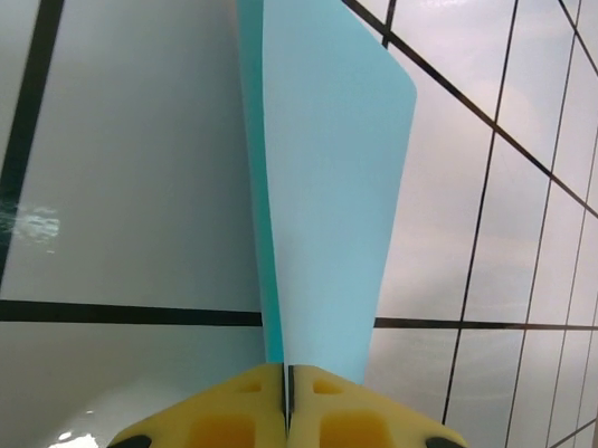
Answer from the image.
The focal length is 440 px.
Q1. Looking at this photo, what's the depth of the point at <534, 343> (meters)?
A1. 0.310m

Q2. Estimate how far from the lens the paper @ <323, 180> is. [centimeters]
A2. 13.0cm

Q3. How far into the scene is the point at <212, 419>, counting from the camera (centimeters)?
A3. 7.1cm

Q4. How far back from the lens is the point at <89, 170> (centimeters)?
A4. 8.7cm

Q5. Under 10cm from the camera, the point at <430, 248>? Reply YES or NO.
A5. NO

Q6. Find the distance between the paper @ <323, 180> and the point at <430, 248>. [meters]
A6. 0.081m

